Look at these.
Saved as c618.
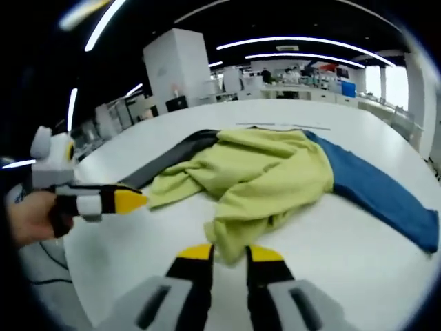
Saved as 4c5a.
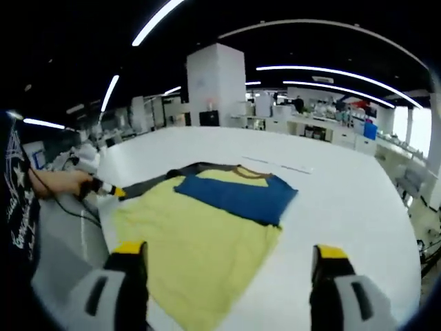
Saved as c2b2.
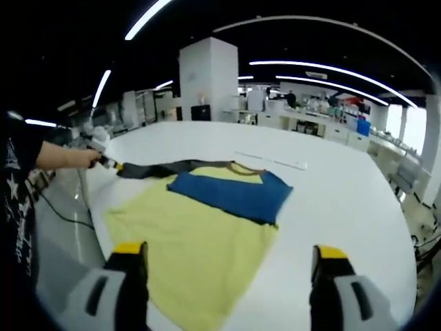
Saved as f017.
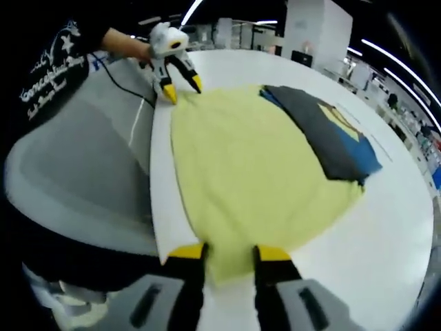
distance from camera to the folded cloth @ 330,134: 221 mm.
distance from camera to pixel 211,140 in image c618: 319 mm.
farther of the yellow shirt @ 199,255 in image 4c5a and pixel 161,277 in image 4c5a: The yellow shirt @ 199,255 in image 4c5a.
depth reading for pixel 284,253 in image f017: 91 mm.
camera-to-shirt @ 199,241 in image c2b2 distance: 241 mm.
